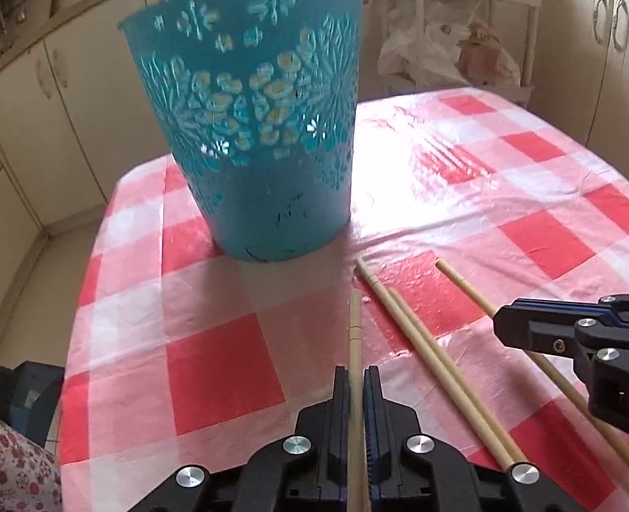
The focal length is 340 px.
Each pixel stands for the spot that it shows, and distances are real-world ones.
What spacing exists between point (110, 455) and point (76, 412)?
0.131ft

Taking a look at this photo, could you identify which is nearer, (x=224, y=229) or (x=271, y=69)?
(x=271, y=69)

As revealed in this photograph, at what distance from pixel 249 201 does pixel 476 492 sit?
0.162m

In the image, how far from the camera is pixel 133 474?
120mm

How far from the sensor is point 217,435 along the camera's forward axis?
13.4cm

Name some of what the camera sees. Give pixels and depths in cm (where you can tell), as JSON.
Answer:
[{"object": "teal cut-out basket", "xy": [258, 145], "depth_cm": 15.4}, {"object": "wooden chopstick", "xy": [354, 335]}]

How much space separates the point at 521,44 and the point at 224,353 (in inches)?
42.47

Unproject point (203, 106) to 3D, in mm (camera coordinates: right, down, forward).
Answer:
(-51, -67, 138)

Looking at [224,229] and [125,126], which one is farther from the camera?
[125,126]

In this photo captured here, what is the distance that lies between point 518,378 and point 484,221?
0.388 feet

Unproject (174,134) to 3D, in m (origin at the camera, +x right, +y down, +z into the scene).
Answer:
(-0.072, -0.063, 0.158)

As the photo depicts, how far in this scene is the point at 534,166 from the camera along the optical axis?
0.262 metres

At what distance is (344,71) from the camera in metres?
0.153

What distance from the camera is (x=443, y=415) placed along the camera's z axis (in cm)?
12.7

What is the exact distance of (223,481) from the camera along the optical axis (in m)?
0.068

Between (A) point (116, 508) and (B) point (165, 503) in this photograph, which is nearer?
(B) point (165, 503)

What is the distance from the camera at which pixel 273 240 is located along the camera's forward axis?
0.199 metres

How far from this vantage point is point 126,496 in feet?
0.363
